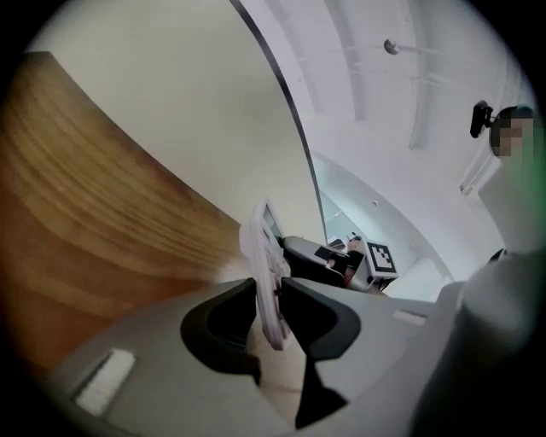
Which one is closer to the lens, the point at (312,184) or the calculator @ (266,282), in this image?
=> The calculator @ (266,282).
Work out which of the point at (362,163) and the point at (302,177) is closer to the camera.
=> The point at (302,177).
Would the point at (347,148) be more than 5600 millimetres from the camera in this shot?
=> No.
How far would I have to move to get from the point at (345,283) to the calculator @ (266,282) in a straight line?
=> 137 millimetres.
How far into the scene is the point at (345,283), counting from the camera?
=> 164 millimetres.
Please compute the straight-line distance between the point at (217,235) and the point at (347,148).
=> 3045 millimetres.
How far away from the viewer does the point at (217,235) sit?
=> 228 millimetres.
